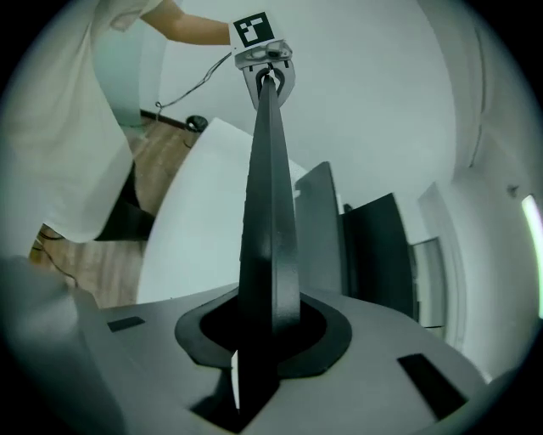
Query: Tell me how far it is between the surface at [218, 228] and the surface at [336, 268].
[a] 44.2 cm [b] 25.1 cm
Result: a
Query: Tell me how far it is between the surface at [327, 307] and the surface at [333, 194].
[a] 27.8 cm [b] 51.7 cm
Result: b
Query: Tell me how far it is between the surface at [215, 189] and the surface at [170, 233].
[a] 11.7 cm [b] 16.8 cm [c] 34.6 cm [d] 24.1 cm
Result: d
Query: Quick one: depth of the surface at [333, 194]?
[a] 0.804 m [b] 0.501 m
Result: b
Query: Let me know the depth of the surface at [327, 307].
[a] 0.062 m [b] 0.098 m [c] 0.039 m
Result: a
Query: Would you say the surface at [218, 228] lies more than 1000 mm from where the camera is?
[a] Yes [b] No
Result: b
